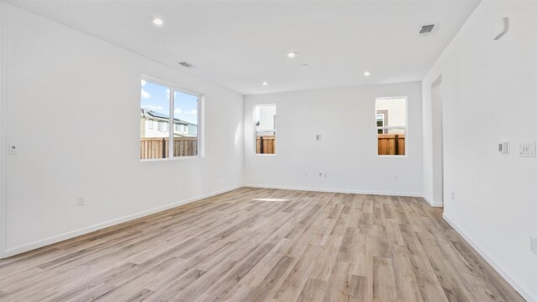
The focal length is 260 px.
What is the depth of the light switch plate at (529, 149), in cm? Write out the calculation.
Edges: (519, 149), (536, 149)
Actual size ≈ 12.2 cm
Size in pixels = 536 − 519 = 17 px
Depth = focal length × actual size / size in pixels = 260 × 12.2 / 17 = 186.6 cm
